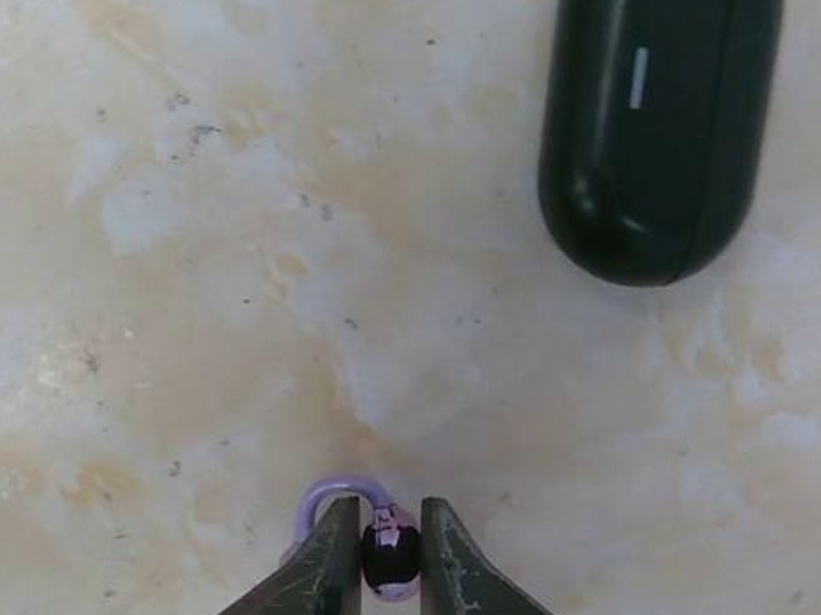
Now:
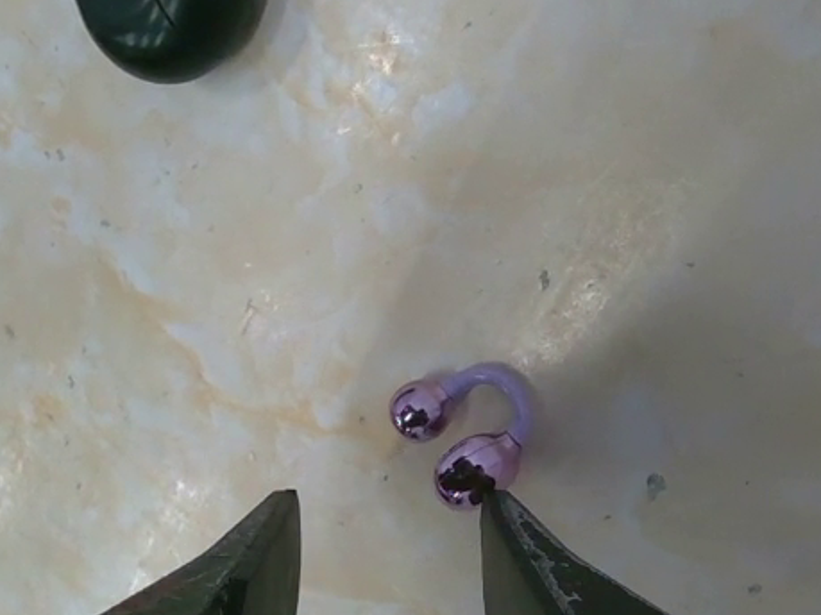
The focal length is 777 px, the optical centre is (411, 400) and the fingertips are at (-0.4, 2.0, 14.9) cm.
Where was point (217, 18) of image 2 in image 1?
[698, 261]
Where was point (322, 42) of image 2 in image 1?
[721, 313]
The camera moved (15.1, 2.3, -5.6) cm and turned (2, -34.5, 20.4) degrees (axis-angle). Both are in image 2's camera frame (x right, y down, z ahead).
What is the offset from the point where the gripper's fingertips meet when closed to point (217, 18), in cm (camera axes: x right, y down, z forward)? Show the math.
In image 1: (698, 261)
Lens distortion: small
With the camera's turn undone = (698, 261) rotated by (-2, 34.5, -20.4) degrees = (1355, -36)
Disparity in x = 1355 - 217 = 1138 px
Pixels from centre = 1355 - 411 = 944 px
Depth = (focal length * move right - pixels from centre * move ahead) / disparity = (777 * 15.1 - 944 * (-5.6)) / 1138 = (11732.7 - (-5286.4)) / 1138 = 17019.1 / 1138 = 15.0 cm
Right of the camera = (x - centre x) * depth / focal length = (217 - 411) * 15.0 / 777 = -3.7 cm
Down from the camera = (y - centre y) * depth / focal length = (18 - 400) * 15.0 / 777 = -7.4 cm
From the fingertips = (right, down, depth) - fingertips = (-3.7, -7.4, 15.0) - (-0.4, 2.0, 14.9) = (-3.3, -9.4, 0.1) cm
Is that point where the fingertips would close? no
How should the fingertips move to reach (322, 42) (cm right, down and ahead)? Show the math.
In image 1: (721, 313)
Lens distortion: small
With the camera's turn undone = (721, 313) rotated by (-2, 34.5, -20.4) degrees = (1448, 12)
Disparity in x = 1448 - 322 = 1126 px
Pixels from centre = 1448 - 411 = 1037 px
Depth = (focal length * move right - pixels from centre * move ahead) / disparity = (777 * 15.1 - 1037 * (-5.6)) / 1126 = (11732.7 - (-5807.2)) / 1126 = 17539.9 / 1126 = 15.6 cm
Right of the camera = (x - centre x) * depth / focal length = (322 - 411) * 15.6 / 777 = -1.8 cm
Down from the camera = (y - centre y) * depth / focal length = (42 - 400) * 15.6 / 777 = -7.2 cm
From the fingertips = (right, down, depth) - fingertips = (-1.8, -7.2, 15.6) - (-0.4, 2.0, 14.9) = (-1.4, -9.2, 0.7) cm
Is that point where the fingertips would close? no
